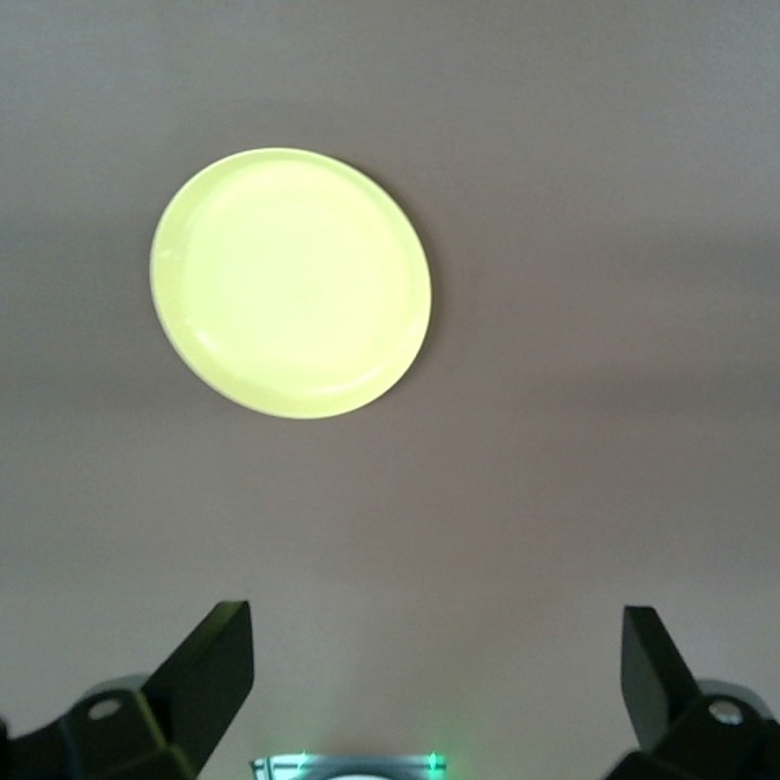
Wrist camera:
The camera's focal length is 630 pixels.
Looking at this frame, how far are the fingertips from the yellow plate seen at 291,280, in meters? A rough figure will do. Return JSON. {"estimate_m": 0.33}
